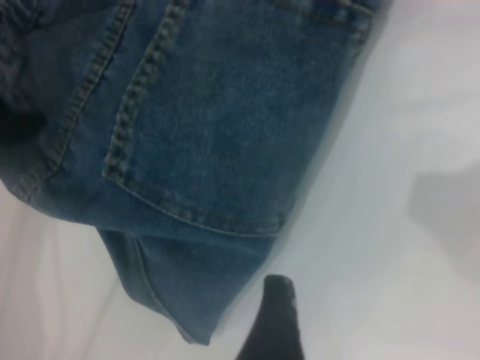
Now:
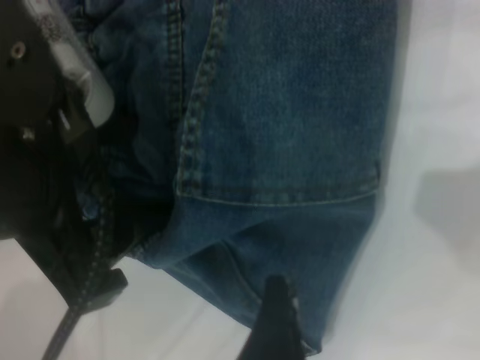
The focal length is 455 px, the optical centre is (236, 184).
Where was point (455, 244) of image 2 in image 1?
out of view
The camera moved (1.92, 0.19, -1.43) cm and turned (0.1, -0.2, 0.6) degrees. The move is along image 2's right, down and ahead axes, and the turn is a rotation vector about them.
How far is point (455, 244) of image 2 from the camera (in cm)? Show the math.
Same point in image 1: out of view, so can't triangulate
Depth by eye ≈ 21.7 cm
